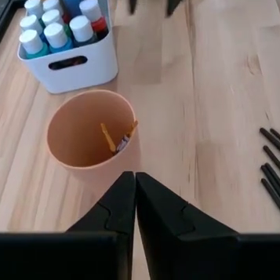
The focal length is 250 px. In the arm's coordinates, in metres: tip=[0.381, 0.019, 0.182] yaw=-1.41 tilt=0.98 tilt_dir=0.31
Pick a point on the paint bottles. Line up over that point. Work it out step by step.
Paint bottles: at (53, 17)
Spot straight below the gripper: (164, 263)
Error right in the image ≈ -0.107 m
Error up in the image ≈ 0.293 m
Image right, in the arm's axes = (cos(yaw), sin(yaw)) = (cos(-1.41), sin(-1.41)) = (0.160, -0.987)
Image up, in the arm's axes = (-sin(yaw), cos(yaw)) = (0.987, 0.160)
Move = error right × image right + error up × image up = -0.107 × (0.160, -0.987) + 0.293 × (0.987, 0.160) = (0.272, 0.152) m
Target = tip + move = (0.381, 0.019) + (0.272, 0.152) = (0.653, 0.171) m
Length of the move = √(0.272² + 0.152²) = 0.312 m
Lined up already (within 0.02 m)? 0.312 ≥ 0.02, so no
